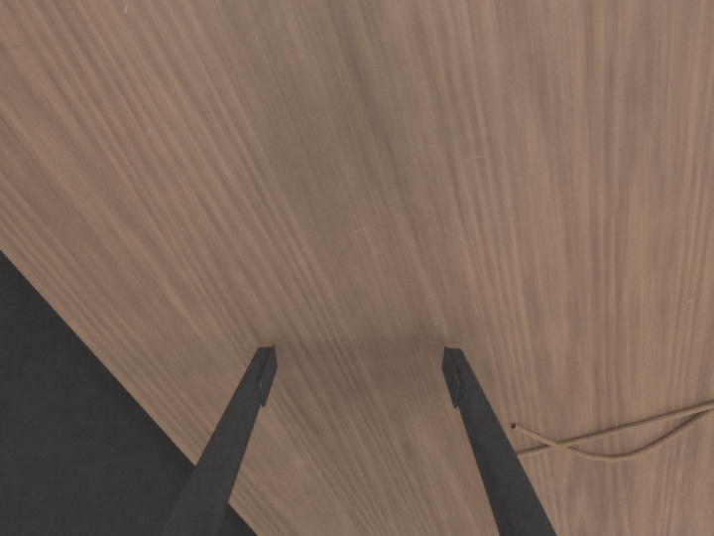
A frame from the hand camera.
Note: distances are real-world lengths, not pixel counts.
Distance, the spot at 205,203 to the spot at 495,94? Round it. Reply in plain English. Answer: 0.10 m
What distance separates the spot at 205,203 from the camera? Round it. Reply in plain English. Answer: Approximately 0.12 m.
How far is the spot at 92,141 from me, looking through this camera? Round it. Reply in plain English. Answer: About 0.11 m from the camera.
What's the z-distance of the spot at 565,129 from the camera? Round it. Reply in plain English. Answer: The spot at 565,129 sits about 0.11 m away.
